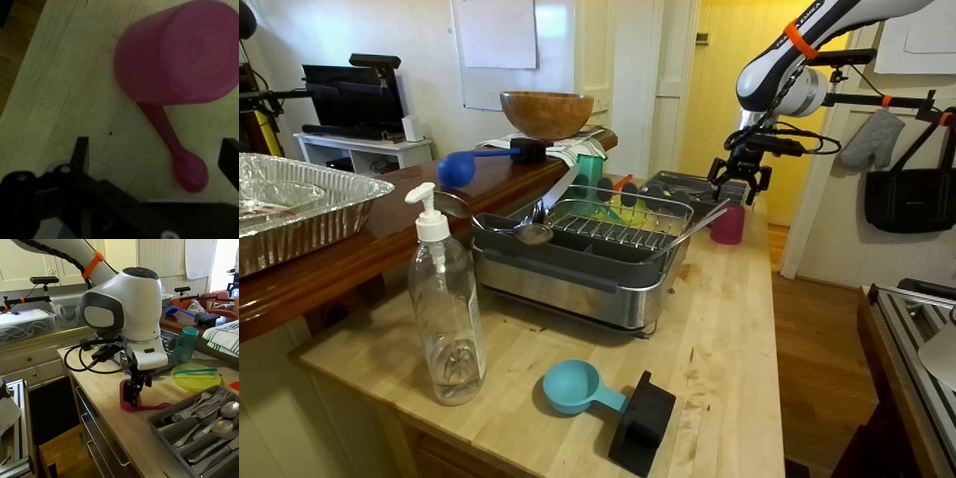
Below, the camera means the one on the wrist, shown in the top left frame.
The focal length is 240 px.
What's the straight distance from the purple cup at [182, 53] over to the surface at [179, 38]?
Roughly 7 mm
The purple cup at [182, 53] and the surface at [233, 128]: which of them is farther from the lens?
The surface at [233, 128]
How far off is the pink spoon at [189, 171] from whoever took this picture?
Roughly 250 mm
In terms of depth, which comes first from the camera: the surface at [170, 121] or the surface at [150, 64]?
The surface at [150, 64]
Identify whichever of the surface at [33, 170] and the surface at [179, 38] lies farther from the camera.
The surface at [33, 170]
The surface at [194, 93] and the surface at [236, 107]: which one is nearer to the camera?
The surface at [194, 93]
